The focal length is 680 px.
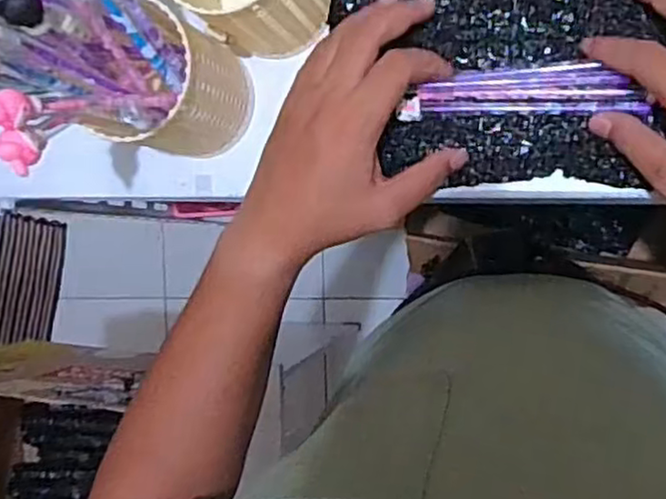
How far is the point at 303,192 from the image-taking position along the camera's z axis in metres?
0.43

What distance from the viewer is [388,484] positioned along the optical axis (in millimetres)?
291

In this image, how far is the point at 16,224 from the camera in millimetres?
1745

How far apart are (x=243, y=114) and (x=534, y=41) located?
206mm

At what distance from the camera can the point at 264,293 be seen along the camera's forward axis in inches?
17.38

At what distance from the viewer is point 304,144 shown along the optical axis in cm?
42.7

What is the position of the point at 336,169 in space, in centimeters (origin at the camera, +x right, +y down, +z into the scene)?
(0.3, -4.9, 42.4)

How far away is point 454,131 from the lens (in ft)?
1.50

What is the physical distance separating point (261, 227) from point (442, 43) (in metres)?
0.17

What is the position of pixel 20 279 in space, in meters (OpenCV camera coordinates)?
(-0.765, 0.078, 1.778)

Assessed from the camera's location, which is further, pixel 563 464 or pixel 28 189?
pixel 28 189

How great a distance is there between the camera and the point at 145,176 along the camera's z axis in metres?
0.52

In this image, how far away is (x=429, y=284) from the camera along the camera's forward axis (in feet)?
2.15

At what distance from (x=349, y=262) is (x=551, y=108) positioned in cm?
114.7

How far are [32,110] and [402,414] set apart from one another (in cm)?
24.5

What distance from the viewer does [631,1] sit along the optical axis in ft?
1.40

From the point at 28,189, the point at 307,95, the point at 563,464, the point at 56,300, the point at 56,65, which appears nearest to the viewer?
the point at 563,464

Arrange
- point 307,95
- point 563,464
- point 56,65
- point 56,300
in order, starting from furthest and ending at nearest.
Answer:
point 56,300 → point 307,95 → point 56,65 → point 563,464

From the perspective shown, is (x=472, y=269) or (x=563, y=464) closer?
(x=563, y=464)

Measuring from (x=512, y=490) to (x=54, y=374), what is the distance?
2.056 ft

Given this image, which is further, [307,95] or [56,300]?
[56,300]

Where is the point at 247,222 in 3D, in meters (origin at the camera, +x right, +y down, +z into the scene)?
(-0.053, -0.017, 0.447)

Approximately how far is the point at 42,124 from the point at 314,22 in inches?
7.24
